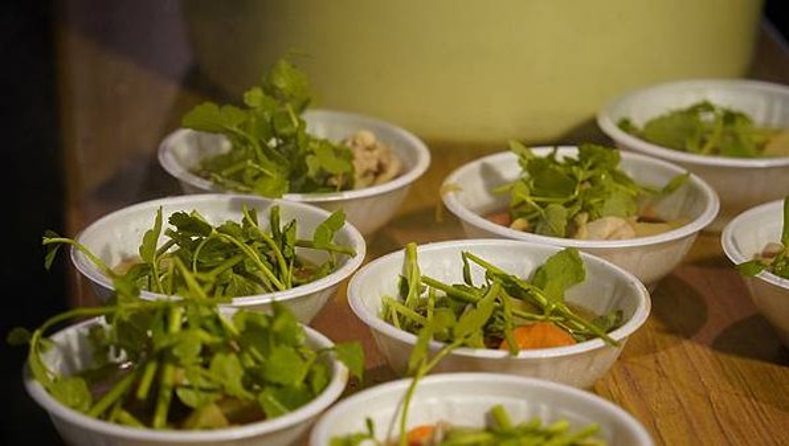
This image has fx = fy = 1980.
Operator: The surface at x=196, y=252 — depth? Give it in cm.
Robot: 79.7 cm
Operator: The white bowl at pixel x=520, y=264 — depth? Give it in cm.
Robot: 84.3 cm
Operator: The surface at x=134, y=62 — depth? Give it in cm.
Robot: 122.9 cm
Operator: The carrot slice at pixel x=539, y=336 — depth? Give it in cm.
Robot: 77.8 cm
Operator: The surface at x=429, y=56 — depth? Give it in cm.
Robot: 104.1 cm
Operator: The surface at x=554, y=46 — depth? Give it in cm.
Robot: 103.8 cm
